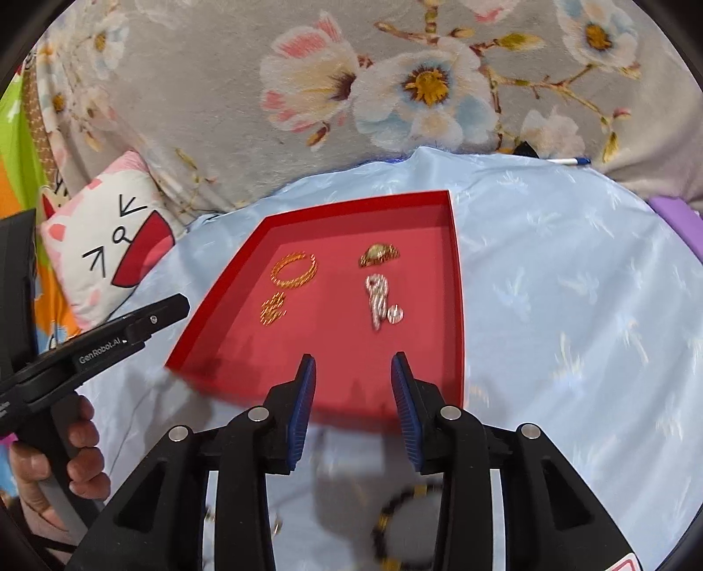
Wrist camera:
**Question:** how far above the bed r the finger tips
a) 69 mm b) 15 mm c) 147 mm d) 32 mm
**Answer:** a)

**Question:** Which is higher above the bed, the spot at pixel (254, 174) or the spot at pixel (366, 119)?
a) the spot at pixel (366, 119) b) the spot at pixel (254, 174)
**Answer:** a)

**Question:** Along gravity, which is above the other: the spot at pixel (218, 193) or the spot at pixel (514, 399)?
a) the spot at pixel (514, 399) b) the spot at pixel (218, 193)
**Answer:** b)

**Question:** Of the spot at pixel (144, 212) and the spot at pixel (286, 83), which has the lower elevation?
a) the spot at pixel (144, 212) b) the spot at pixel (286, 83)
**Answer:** a)

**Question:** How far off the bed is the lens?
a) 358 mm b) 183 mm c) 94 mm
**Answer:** b)

